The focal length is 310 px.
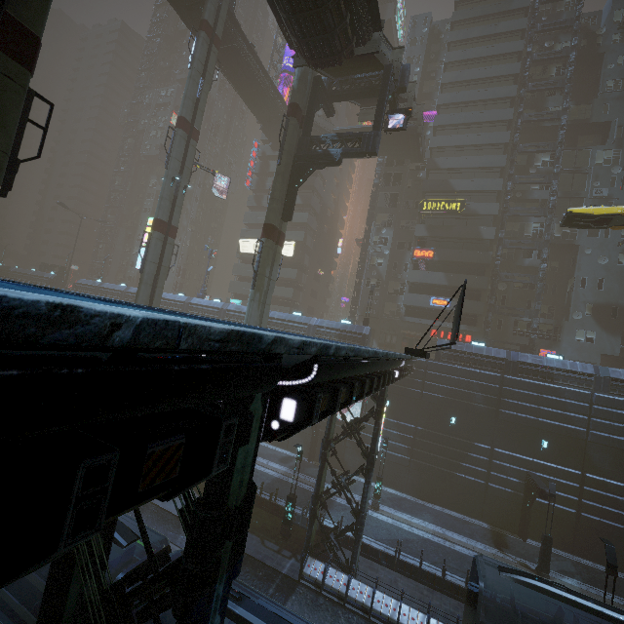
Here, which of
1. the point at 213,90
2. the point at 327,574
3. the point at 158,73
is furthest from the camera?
the point at 158,73

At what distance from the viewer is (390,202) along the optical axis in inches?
1711

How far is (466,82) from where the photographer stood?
40500mm

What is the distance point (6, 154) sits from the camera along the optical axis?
351 inches

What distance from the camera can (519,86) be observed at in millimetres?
40594

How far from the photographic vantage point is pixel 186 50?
224 feet

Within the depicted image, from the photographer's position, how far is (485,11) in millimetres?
40625

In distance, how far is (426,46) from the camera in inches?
1768

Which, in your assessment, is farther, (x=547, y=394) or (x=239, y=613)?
(x=547, y=394)

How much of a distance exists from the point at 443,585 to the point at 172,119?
79.0m

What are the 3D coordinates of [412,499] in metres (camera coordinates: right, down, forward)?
(8.66, 16.11, 26.78)

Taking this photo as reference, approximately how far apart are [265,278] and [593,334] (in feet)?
120

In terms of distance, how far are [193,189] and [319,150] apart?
4835 centimetres

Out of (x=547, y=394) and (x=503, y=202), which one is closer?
(x=547, y=394)

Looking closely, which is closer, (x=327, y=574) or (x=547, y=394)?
(x=327, y=574)

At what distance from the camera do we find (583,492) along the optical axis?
23.1 metres

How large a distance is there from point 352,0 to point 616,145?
3852cm

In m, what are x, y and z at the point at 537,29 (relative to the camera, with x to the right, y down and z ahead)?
(28.15, -35.20, 38.91)

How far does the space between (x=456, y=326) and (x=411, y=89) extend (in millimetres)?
28485

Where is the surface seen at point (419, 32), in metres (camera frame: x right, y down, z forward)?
(15.63, -40.51, 45.25)

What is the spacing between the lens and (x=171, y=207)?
87.1 ft

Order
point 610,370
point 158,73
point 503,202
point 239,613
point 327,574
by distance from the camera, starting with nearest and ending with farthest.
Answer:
point 239,613, point 327,574, point 610,370, point 503,202, point 158,73

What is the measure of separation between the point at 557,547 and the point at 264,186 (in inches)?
2167
